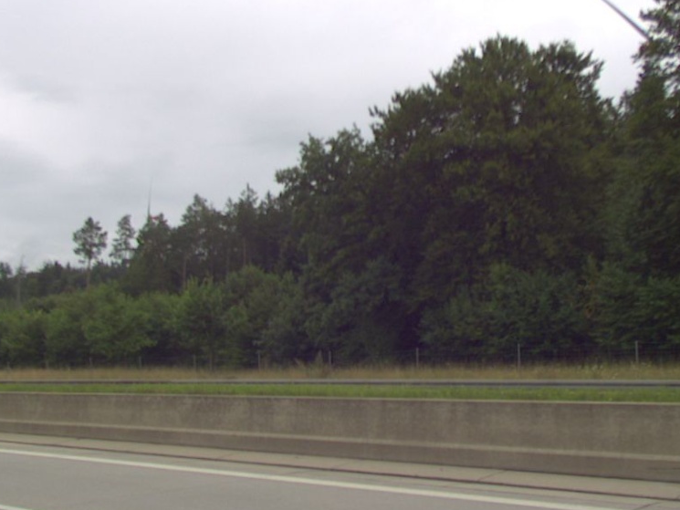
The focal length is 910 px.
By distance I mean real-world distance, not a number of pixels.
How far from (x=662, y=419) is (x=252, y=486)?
5061 millimetres

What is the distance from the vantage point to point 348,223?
236 ft

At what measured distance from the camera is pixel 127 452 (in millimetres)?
16328

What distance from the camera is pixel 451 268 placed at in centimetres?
5569

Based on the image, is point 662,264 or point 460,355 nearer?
point 662,264

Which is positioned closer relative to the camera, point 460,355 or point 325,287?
point 460,355

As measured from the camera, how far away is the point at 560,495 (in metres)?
9.88

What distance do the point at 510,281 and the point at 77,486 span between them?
43188 mm

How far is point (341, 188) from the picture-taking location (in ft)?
208

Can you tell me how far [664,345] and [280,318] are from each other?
3619cm

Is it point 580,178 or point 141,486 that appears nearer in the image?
point 141,486

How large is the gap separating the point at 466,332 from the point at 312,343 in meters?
24.3

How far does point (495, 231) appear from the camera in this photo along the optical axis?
178 ft

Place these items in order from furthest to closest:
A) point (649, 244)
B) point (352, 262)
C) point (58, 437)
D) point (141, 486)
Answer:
point (352, 262)
point (649, 244)
point (58, 437)
point (141, 486)

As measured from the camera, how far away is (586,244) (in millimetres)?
57142

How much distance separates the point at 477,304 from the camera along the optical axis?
174 ft

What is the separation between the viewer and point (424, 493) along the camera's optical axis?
10.4 meters

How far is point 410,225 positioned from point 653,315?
18771 millimetres

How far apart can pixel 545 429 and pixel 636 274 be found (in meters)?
38.5

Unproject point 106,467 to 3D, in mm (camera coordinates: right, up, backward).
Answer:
(-3592, -3163, -13677)

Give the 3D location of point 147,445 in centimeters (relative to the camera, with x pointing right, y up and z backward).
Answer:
(-364, -349, -1685)

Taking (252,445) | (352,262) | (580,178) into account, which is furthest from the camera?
(352,262)

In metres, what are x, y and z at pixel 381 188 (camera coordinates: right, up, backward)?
(2.60, 4.06, -58.62)
